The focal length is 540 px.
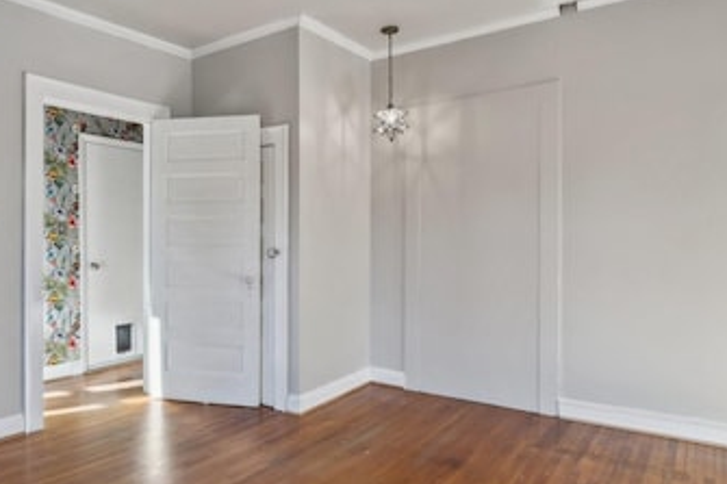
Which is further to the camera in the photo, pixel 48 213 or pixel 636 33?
pixel 48 213

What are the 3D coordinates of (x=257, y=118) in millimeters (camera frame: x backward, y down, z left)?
(-3846, -897, 796)

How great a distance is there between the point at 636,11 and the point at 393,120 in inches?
65.8

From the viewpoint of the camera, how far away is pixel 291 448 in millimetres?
3200

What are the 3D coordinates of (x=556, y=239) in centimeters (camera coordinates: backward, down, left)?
(-402, -1, -130)

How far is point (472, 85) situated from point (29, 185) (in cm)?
325

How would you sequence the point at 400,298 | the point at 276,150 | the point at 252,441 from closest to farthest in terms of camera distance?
the point at 252,441 → the point at 276,150 → the point at 400,298

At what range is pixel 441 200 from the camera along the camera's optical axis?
4412mm

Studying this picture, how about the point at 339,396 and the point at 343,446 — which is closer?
the point at 343,446

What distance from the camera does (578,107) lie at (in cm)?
397

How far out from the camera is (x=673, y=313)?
3699 mm

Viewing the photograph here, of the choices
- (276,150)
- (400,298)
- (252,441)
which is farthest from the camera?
(400,298)

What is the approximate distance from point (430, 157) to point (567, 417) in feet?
7.00

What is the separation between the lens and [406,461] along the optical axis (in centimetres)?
313

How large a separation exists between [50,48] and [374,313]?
10.5 feet

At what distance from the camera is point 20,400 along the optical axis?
3.13 meters

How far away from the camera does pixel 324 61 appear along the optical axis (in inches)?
163

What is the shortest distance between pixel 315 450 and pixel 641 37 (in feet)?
10.9

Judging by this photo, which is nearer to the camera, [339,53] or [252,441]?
[252,441]

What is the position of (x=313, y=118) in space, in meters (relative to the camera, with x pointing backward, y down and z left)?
(-4.02, -0.92, 0.40)

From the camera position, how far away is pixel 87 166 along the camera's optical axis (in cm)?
476

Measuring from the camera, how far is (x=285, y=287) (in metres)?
3.90

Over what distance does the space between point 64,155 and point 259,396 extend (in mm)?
2871
